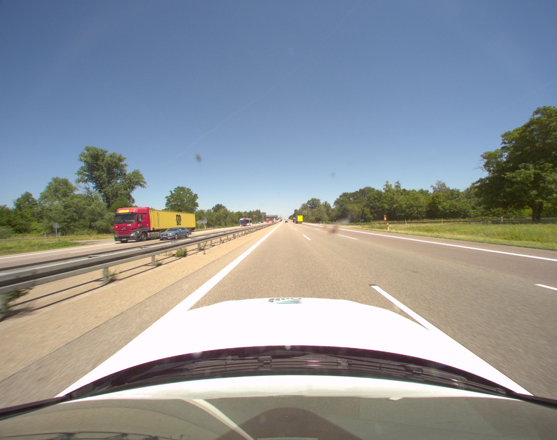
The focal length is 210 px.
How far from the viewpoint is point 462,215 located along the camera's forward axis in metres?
54.0

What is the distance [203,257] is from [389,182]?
72.9 metres

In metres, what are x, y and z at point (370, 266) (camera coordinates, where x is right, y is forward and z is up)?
(2.87, 6.79, -1.54)

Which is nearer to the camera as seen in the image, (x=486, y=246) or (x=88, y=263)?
(x=88, y=263)

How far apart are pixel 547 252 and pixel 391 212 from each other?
65.3 m

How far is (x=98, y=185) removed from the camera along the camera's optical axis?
255ft

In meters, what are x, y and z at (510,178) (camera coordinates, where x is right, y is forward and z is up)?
(28.89, 26.38, 5.07)

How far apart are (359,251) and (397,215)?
68.0 m

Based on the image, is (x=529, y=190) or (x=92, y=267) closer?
(x=92, y=267)

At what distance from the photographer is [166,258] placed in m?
9.14

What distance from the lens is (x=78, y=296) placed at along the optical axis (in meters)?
4.46

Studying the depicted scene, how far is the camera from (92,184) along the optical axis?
78267mm

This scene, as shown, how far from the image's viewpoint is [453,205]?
54.7m

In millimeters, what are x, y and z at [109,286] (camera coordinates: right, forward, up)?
(-4268, 5148, -1647)

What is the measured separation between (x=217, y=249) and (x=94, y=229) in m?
62.5

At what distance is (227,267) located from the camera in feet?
22.6

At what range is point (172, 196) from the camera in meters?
78.8

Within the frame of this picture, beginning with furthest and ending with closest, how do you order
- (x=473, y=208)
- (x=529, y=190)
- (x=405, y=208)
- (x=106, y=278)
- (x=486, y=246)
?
1. (x=405, y=208)
2. (x=473, y=208)
3. (x=529, y=190)
4. (x=486, y=246)
5. (x=106, y=278)

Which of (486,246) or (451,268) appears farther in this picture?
(486,246)

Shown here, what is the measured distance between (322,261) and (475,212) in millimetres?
67709

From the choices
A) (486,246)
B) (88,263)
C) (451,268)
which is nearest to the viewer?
(88,263)

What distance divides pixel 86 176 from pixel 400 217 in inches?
4437

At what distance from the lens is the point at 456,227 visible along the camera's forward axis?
22.2 metres
